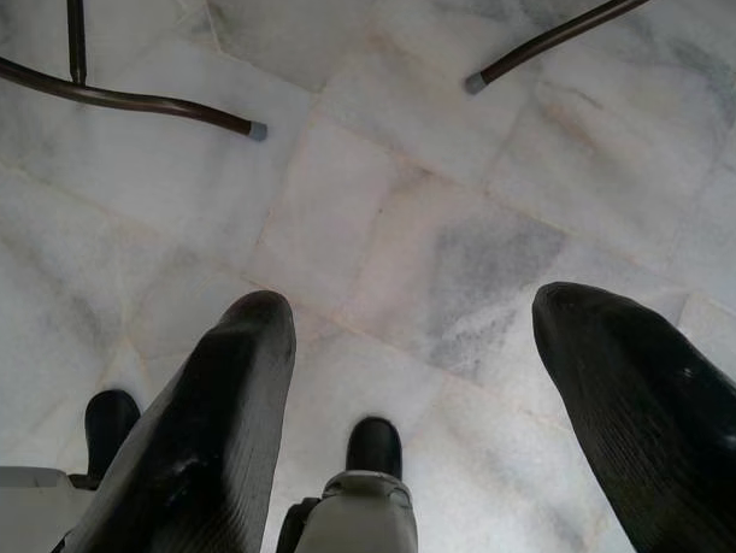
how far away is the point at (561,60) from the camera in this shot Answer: Approx. 0.730 meters.
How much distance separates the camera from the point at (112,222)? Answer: Approx. 0.687 meters.
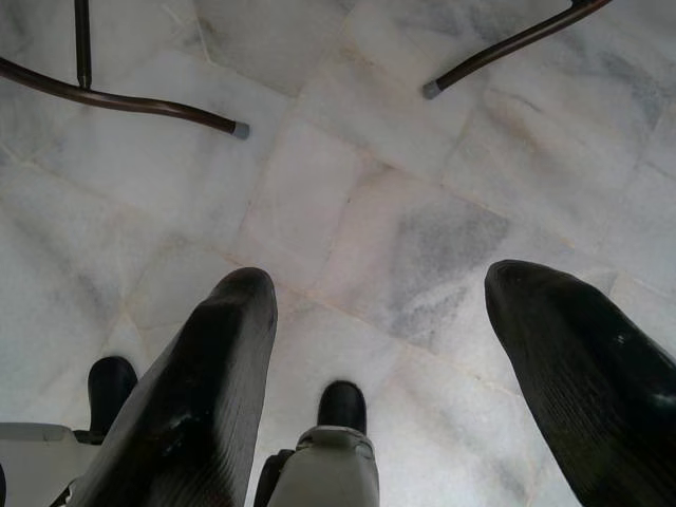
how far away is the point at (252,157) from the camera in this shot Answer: Approx. 0.707 meters.
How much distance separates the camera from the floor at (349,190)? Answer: Approx. 0.696 meters.
